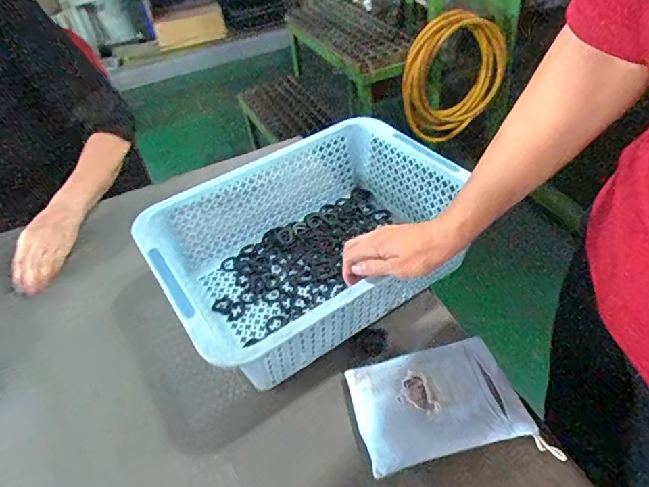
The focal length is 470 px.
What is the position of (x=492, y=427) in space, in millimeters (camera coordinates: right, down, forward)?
(165, 181, 460)

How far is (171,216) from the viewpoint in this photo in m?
0.633

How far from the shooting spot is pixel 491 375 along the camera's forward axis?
496mm

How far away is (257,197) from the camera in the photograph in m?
0.697

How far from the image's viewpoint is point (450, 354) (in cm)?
51.6

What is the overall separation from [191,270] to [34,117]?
0.540 m

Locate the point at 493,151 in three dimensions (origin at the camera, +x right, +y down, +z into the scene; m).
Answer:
(0.154, -0.084, 0.427)

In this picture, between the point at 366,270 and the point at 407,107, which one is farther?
the point at 407,107

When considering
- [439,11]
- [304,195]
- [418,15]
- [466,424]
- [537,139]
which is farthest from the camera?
[418,15]

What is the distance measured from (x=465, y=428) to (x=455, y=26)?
136.3cm

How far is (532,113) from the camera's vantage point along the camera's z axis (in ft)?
1.311

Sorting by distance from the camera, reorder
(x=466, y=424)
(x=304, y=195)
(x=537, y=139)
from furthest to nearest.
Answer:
1. (x=304, y=195)
2. (x=466, y=424)
3. (x=537, y=139)

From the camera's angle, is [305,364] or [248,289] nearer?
[305,364]

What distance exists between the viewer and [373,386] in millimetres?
494

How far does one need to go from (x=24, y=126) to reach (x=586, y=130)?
0.963 meters

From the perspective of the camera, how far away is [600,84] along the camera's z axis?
35.9cm

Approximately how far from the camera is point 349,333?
567 millimetres

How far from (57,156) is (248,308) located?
28.31 inches

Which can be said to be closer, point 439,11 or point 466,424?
point 466,424

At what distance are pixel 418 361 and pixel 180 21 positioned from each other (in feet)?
8.486

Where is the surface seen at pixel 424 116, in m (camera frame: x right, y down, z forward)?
(0.348, -0.441, 1.620)

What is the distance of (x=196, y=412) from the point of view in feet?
1.757

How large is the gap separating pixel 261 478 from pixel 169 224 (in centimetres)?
34.2
